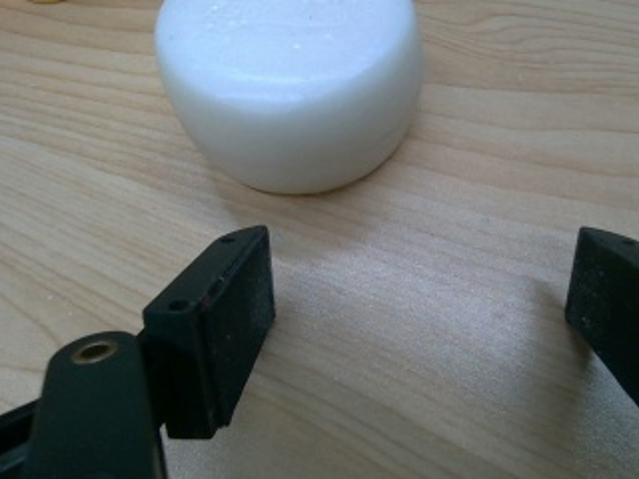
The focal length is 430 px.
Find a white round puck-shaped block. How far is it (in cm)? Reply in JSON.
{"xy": [292, 74], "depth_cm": 9.2}
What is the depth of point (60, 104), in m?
0.14
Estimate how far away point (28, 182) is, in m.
0.12
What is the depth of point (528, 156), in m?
0.13
